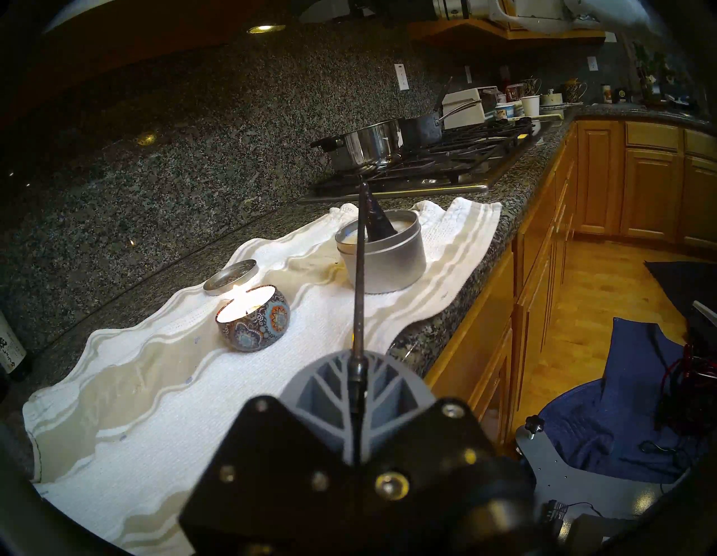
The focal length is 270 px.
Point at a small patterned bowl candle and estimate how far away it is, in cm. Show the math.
Position in the image: (252, 321)
Edges: (227, 341), (284, 296)
Size in pixels = √((284 - 227)² + (341 - 296)²) = 73 px
Real size ≈ 5.8 cm
Depth = focal length · real size / size in pixels = 270 · 5.8 / 73 = 21.5 cm
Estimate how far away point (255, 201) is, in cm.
72.3
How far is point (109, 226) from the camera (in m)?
0.486
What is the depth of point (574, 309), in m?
1.266
